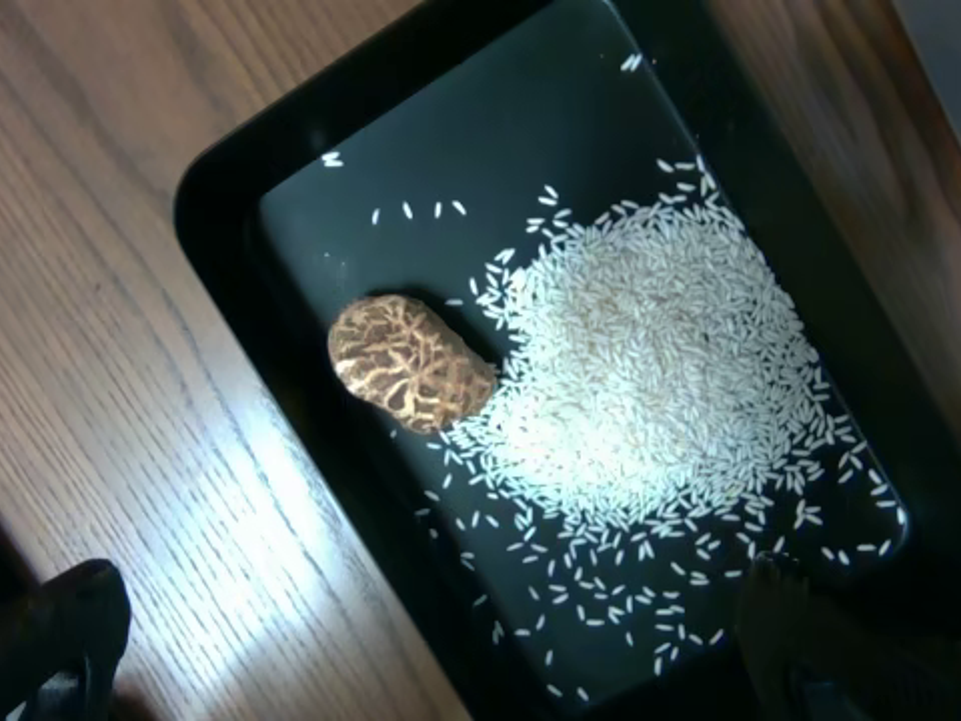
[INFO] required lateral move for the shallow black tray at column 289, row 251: Left.
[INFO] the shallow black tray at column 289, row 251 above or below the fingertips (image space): Above.
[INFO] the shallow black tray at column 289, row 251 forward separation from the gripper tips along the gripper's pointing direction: 18.2 centimeters.
